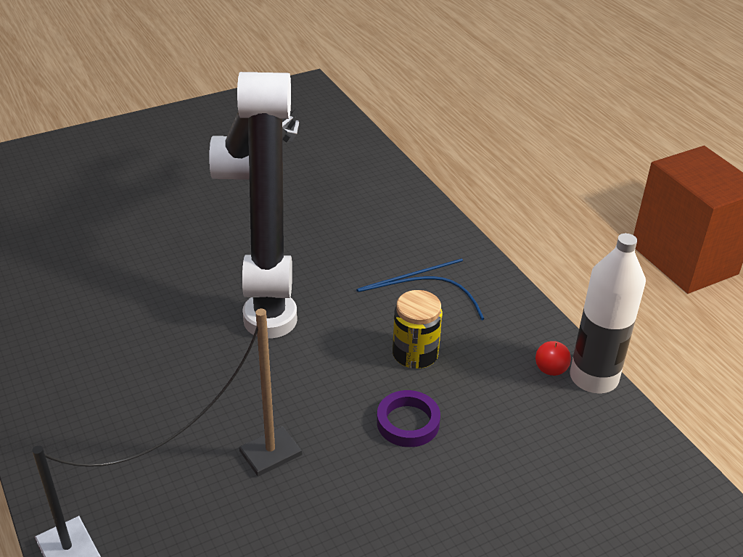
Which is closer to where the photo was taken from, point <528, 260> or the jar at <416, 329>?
jar at <416, 329>
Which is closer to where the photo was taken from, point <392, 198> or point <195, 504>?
point <195, 504>
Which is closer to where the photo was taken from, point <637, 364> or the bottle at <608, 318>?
bottle at <608, 318>
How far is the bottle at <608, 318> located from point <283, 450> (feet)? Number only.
1.9
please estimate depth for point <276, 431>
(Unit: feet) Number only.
5.3
